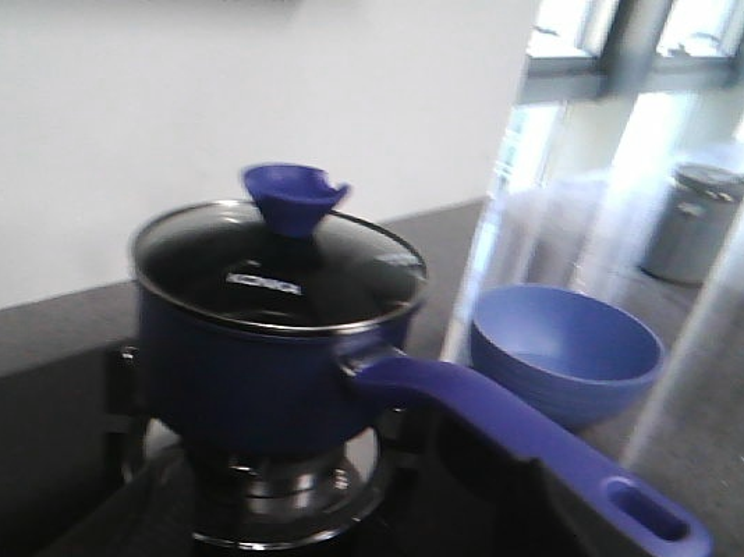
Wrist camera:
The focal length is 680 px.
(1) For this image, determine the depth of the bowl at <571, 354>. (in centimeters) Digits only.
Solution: 58.6
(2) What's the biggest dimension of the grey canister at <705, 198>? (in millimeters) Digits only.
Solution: 140
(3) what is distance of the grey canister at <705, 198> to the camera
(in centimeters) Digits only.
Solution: 74.5
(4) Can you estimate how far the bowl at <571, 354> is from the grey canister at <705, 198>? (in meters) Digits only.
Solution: 0.296
